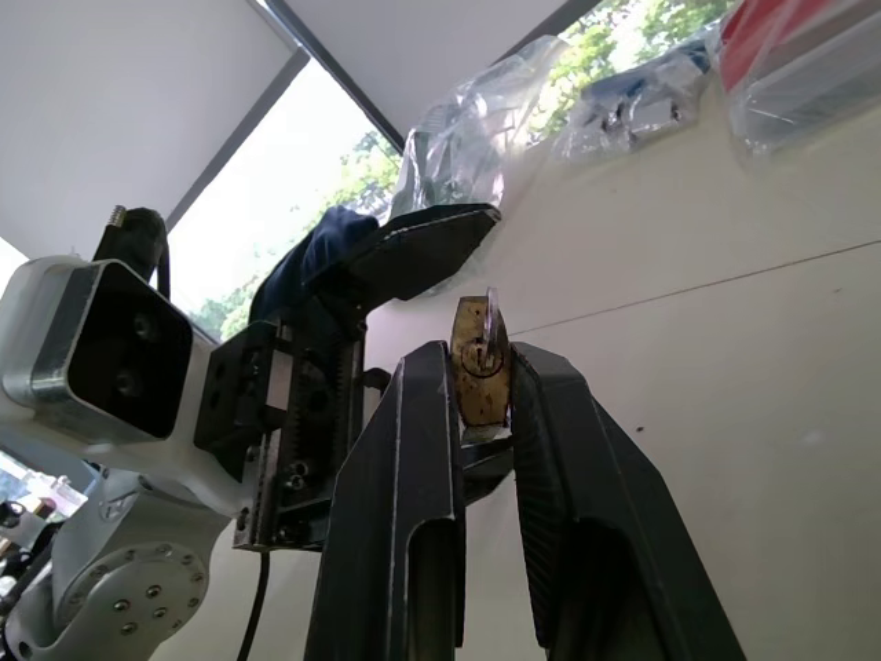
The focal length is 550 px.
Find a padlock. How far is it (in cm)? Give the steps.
Position in the image: (481, 364)
Opposite edges: (472, 296), (491, 428)
Size in the image = √((491 − 472)² + (428 − 296)²) = 133 px
Actual size ≈ 2.5 cm
Depth = focal length × actual size ÷ size in the image = 550 × 2.5 ÷ 133 = 10.3 cm
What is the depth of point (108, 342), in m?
0.134
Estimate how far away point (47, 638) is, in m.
0.201
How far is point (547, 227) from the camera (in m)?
0.489
